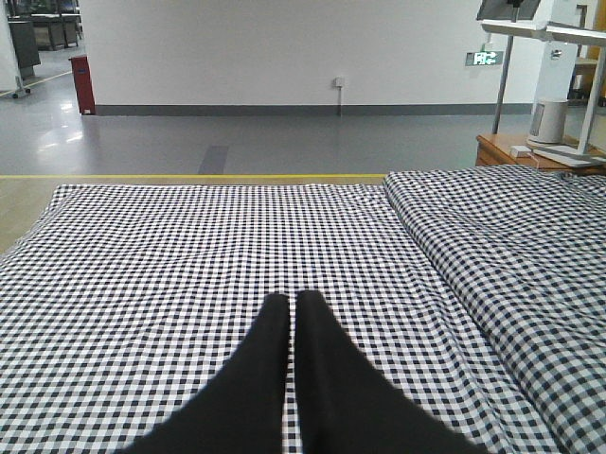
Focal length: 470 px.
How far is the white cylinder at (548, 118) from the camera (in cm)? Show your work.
Actual span ≈ 17.1 cm
Edge pixels: (545, 143), (551, 99)
Span in the image = sqrt((551 - 545)^2 + (143 - 99)^2) = 44 px
Depth = focal length * actual span / span in the image = 470 * 17.1 / 44 = 182.7 cm
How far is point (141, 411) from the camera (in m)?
0.67
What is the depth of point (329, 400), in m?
0.07
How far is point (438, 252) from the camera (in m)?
1.03
